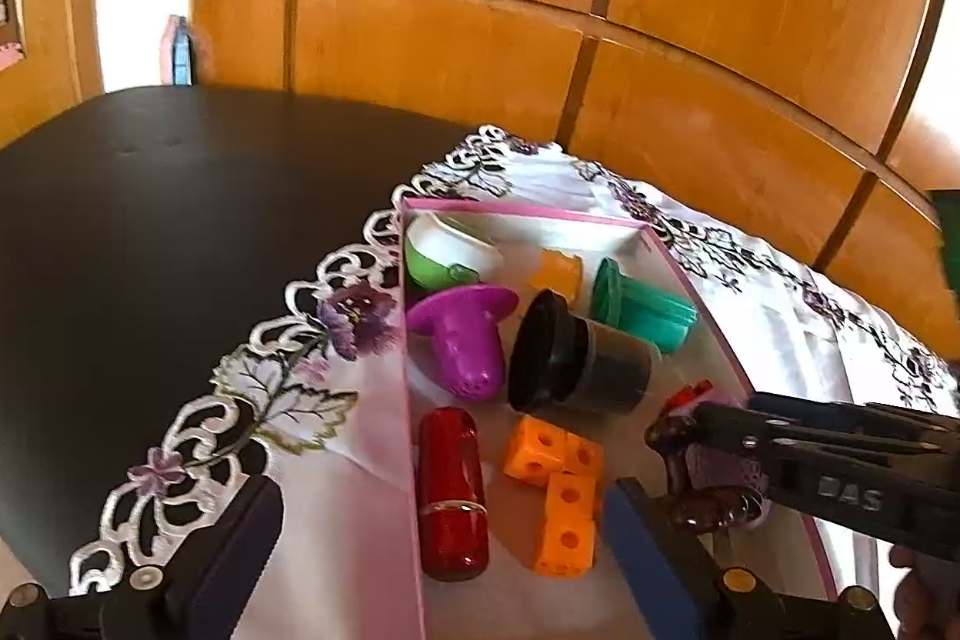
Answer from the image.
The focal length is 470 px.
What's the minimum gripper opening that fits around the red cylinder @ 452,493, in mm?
about 25mm

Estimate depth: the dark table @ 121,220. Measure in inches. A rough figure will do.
about 12in

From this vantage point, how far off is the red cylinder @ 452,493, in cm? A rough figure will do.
about 17cm

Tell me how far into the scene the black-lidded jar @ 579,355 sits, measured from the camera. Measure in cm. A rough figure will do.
about 20cm

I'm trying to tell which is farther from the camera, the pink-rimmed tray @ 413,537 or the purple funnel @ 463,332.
the purple funnel

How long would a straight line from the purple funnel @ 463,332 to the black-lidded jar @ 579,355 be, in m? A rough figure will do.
about 0.05m

